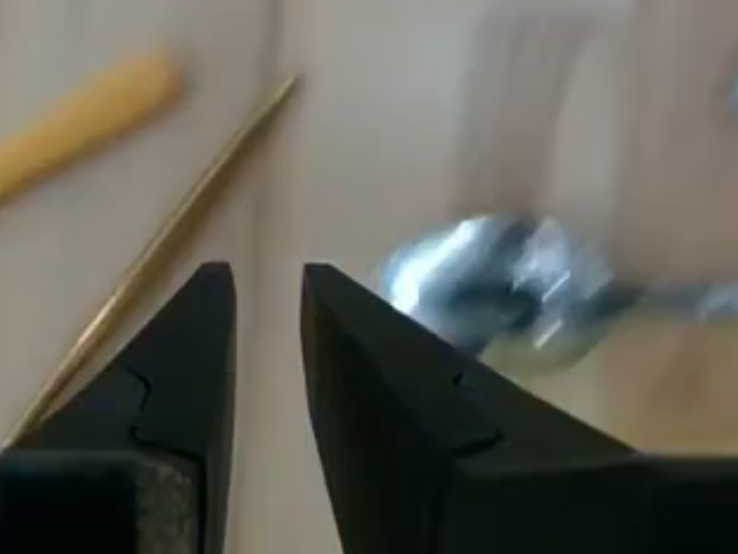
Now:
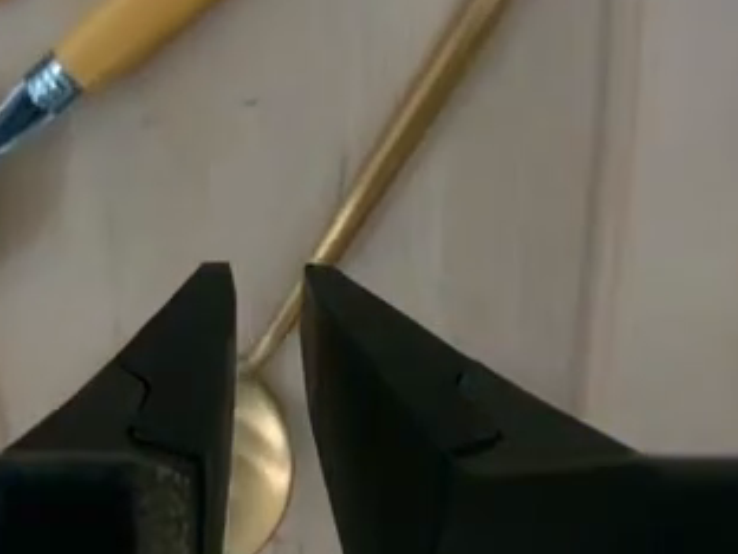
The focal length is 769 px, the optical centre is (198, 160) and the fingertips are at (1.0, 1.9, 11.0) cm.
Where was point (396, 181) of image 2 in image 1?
[125, 321]
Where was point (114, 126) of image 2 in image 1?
out of view
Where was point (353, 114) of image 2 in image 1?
[89, 286]
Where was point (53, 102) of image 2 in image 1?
out of view
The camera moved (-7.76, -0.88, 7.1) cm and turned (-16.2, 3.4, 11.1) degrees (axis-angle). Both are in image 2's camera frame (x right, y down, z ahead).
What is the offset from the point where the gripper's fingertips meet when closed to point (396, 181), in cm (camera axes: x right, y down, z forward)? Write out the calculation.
In image 1: (125, 321)
Lens distortion: small
Without the rotation = (125, 321) rotated by (16.2, -3.4, -11.1) degrees = (92, 118)
Disparity in x = 92 - 396 = -304 px
Pixels from centre = 92 - 198 = -106 px
Depth = (focal length · move right - pixels from centre · move ahead) / disparity = (769 · (-7.76) - (-106) · 7.1) / (-304) = (-5967.44 - (-752.6)) / (-304) = -5214.84 / (-304) = 17.2 cm
Right of the camera = (x - centre x) · depth / focal length = (396 - 198) · 17.2 / 769 = 4.4 cm
Down from the camera = (y - centre y) · depth / focal length = (181 - 160) · 17.2 / 769 = 0.5 cm
From the fingertips = (right, down, depth) - fingertips = (4.4, 0.5, 17.2) - (1.0, 1.9, 11.0) = (3.4, -1.4, 6.2) cm
Would closing now pinch that exact spot? no
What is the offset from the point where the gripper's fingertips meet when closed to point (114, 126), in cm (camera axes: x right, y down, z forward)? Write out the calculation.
In image 1: out of view, so can't triangulate
Estimated depth ≈ 16.9 cm
Right of the camera = (x - centre x) · depth / focal length = (114 - 198) · 16.9 / 769 = -1.8 cm
Down from the camera = (y - centre y) · depth / focal length = (126 - 160) · 16.9 / 769 = -0.7 cm
From the fingertips = (right, down, depth) - fingertips = (-1.8, -0.7, 16.9) - (1.0, 1.9, 11.0) = (-2.8, -2.6, 5.9) cm
Would closing now pinch that exact spot? no
